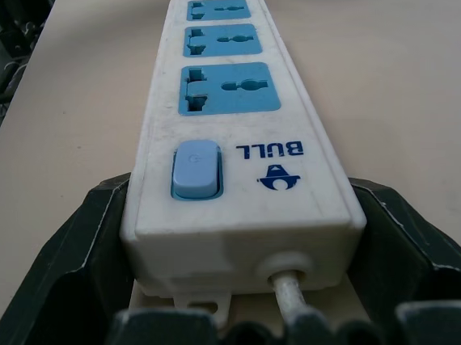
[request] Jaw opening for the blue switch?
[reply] Looks like 0.011 m.
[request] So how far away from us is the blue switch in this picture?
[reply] Its depth is about 0.078 m.
